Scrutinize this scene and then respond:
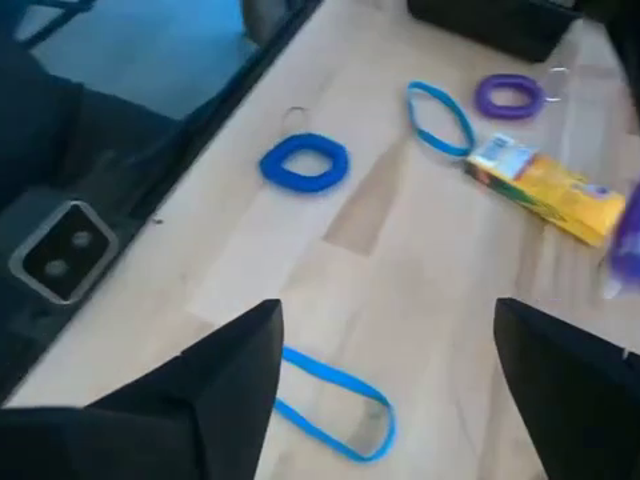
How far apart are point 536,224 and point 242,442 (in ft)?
0.790

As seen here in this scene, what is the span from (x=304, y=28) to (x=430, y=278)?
253 mm

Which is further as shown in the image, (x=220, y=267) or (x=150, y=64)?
(x=150, y=64)

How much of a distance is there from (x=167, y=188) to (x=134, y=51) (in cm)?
166.2

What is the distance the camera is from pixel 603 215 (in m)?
0.244

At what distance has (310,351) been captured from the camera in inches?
8.90

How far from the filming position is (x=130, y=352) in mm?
230

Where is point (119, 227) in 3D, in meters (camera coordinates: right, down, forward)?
(-0.116, -0.007, 0.262)

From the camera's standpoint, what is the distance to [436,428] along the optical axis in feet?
0.665

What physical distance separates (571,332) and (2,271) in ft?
0.737

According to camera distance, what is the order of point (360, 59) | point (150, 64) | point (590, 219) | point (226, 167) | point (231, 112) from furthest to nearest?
1. point (150, 64)
2. point (360, 59)
3. point (231, 112)
4. point (226, 167)
5. point (590, 219)

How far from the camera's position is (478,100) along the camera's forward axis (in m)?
0.315

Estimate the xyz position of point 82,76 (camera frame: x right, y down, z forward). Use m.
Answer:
(-0.847, -0.584, 1.614)

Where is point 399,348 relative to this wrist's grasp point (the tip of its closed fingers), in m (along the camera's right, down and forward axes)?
(0.022, 0.038, 0.116)

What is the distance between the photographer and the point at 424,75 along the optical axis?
0.337m

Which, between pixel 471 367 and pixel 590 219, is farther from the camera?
pixel 590 219

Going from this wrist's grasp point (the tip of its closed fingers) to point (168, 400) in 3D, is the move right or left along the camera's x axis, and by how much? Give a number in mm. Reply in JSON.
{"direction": "left", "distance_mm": 40}

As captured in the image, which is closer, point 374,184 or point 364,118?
point 374,184

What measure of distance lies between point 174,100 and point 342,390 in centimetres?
151.5

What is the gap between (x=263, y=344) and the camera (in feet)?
0.288

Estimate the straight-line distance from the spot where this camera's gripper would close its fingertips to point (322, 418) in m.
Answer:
0.122

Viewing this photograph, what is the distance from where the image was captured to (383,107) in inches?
12.57

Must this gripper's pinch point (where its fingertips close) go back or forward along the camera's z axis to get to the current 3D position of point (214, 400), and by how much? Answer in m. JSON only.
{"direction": "back", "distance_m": 0.042}

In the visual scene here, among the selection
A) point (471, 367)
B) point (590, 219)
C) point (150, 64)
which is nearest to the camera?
point (471, 367)

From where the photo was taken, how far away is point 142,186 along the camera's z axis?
278 millimetres

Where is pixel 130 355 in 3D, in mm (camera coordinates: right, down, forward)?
(-97, 59, 229)

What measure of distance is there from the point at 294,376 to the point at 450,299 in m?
0.094
